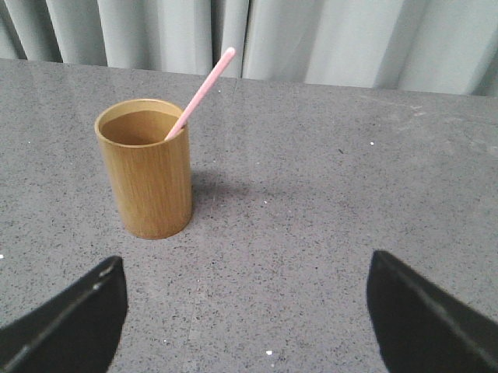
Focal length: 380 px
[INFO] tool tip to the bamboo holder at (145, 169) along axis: 226 mm
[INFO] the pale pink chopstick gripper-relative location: Left by 42 mm, up by 26 mm, forward by 224 mm
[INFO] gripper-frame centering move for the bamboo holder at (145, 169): Left by 95 mm, down by 43 mm
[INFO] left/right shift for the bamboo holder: Left by 95 mm
